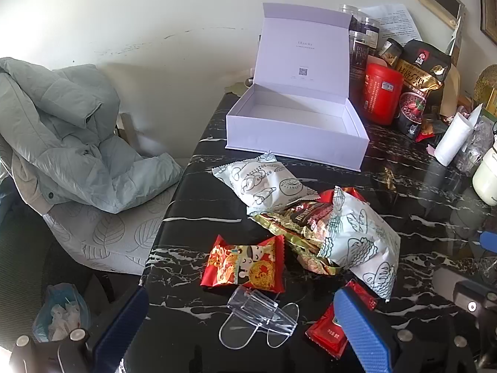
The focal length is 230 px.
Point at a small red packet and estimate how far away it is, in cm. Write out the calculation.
Position in the image: (256, 266)
Endpoints: (207, 263), (283, 263)
Size in the image = 283 - 207 = 76 px
True size ≈ 7.0 cm
Depth = focal length × true size / size in the image = 230 × 7.0 / 76 = 21.2 cm
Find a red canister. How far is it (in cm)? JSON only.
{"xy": [383, 83], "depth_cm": 39.1}
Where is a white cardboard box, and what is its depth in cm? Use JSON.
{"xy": [297, 111], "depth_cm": 47.3}
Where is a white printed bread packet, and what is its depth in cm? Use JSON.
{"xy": [361, 243], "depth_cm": 16.8}
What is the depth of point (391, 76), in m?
0.373
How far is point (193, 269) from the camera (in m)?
0.217
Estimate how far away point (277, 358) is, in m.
0.161
